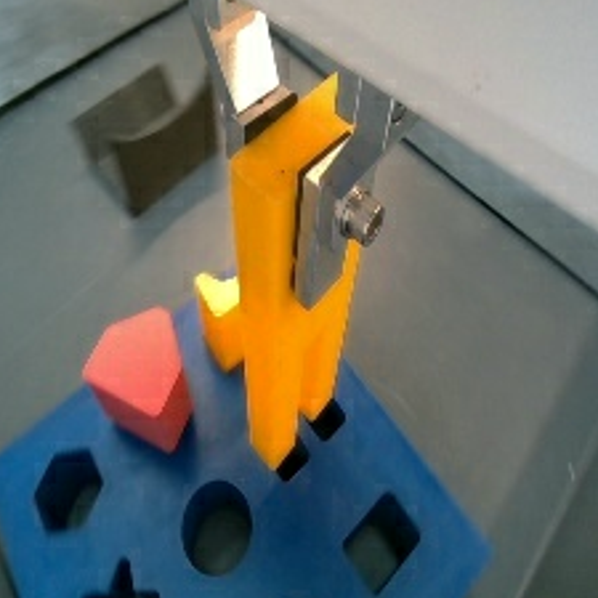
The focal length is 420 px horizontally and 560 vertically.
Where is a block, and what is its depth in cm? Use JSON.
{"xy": [134, 370], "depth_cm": 23.8}
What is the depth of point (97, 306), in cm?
38.1
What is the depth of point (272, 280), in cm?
13.5
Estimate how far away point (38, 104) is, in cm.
51.1
